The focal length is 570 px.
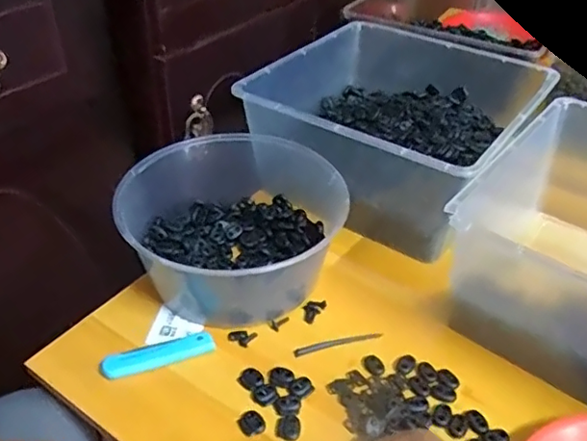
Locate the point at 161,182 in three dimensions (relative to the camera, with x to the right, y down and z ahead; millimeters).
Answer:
(-143, -41, 618)

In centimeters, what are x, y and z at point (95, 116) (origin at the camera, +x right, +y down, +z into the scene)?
(-21.9, -11.5, 63.4)

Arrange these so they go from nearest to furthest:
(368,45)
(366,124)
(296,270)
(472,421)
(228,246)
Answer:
(472,421) < (296,270) < (228,246) < (366,124) < (368,45)

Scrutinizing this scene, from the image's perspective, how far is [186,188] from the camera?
0.64m

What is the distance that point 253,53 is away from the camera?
0.76 meters

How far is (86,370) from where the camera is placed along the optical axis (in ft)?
1.77

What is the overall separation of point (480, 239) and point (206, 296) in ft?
1.00

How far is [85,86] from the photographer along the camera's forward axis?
591 millimetres

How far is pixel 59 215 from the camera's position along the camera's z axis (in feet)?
2.21

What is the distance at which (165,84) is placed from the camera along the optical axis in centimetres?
65.7

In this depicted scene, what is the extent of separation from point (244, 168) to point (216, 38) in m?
0.16

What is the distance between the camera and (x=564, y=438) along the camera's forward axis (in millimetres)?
446

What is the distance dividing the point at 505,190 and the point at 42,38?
51.1 centimetres

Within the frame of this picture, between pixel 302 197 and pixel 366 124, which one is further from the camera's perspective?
pixel 366 124

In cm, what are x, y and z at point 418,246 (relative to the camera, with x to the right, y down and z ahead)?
(13.9, 3.0, 64.0)

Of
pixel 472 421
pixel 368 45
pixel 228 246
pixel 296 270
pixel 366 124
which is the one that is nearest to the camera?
pixel 472 421

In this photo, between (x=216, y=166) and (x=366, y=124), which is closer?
(x=216, y=166)

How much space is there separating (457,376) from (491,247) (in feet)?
0.55

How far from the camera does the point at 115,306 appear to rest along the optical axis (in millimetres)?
586

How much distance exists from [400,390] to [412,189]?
25.3cm

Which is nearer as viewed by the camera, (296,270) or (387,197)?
(296,270)

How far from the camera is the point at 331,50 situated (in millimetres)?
800

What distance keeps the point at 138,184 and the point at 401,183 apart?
29.6 centimetres
